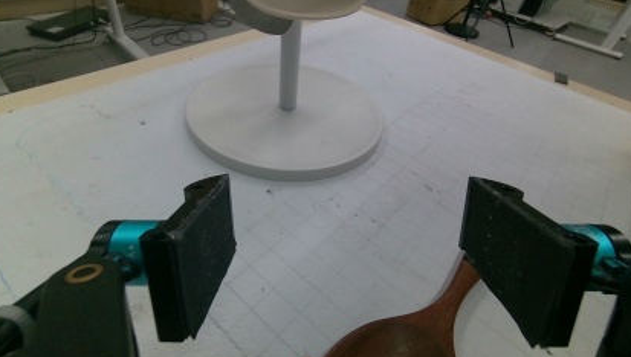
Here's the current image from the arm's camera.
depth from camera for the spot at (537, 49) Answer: 2.605 m.
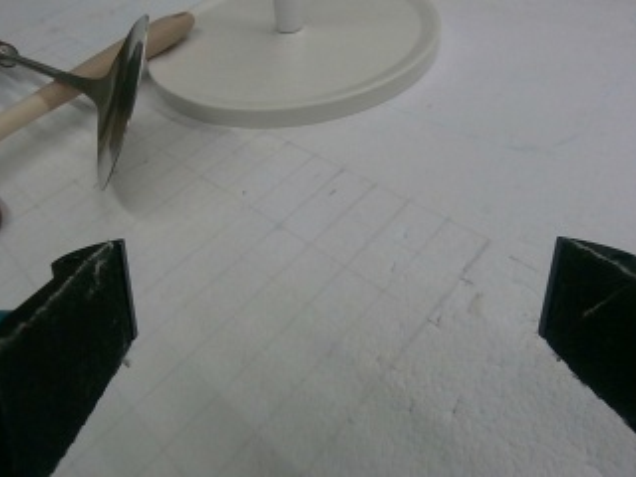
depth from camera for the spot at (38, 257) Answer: 0.199 m.
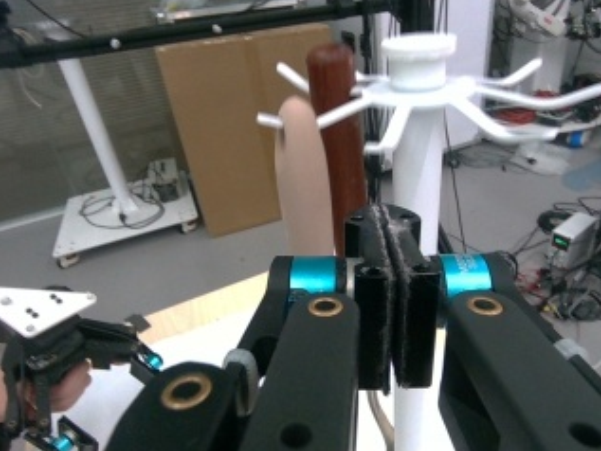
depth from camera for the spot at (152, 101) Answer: 2.365 m.
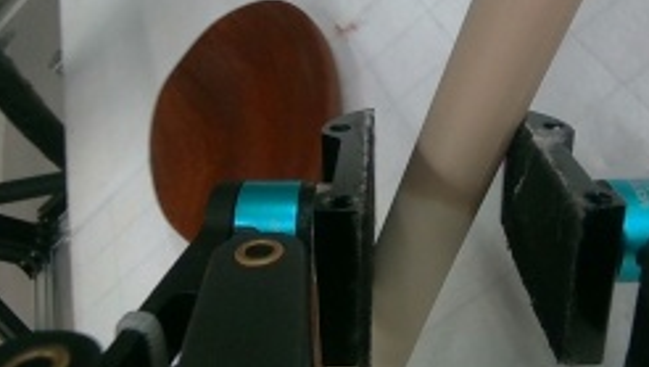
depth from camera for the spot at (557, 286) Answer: 0.074 m.
